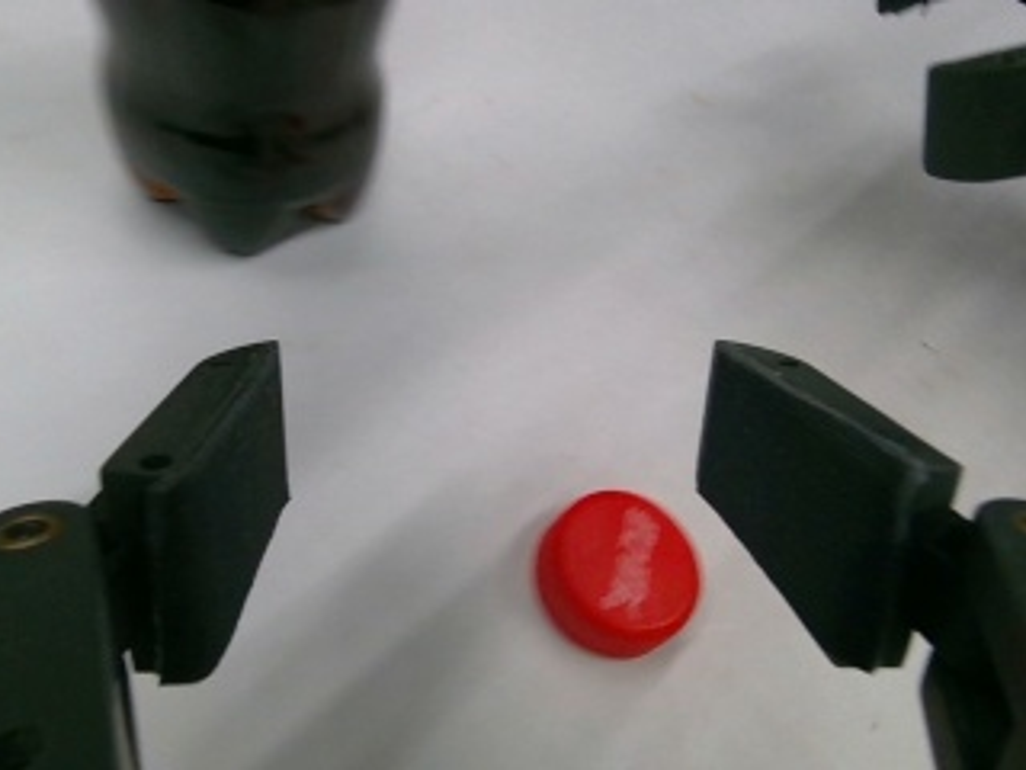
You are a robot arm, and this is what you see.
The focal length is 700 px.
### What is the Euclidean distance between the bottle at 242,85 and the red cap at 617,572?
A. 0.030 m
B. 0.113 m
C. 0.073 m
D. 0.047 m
B.

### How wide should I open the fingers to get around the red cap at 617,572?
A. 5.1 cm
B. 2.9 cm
B.

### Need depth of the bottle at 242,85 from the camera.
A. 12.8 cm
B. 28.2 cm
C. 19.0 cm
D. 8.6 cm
A.

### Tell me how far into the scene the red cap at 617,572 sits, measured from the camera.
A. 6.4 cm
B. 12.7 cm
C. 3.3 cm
B.

